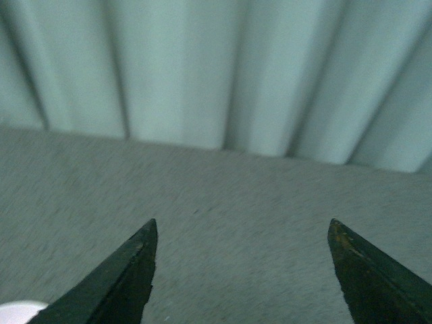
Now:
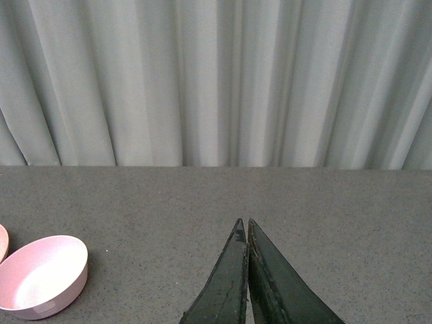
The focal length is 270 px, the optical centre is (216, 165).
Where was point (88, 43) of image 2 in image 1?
out of view
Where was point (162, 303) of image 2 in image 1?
out of view
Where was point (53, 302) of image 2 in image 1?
out of view
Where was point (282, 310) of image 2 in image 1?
on the gripper
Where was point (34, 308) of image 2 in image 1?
out of view
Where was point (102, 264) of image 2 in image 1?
out of view
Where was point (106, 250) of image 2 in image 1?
hidden
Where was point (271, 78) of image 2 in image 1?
out of view
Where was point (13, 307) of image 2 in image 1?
out of view
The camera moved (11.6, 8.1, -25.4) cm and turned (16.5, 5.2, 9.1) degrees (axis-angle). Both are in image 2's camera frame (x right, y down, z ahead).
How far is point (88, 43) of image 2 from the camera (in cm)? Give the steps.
Same point in image 1: out of view, so can't triangulate
Estimated depth ≈ 55.5 cm
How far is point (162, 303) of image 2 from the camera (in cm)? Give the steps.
Same point in image 1: out of view, so can't triangulate
Estimated depth ≈ 37.7 cm
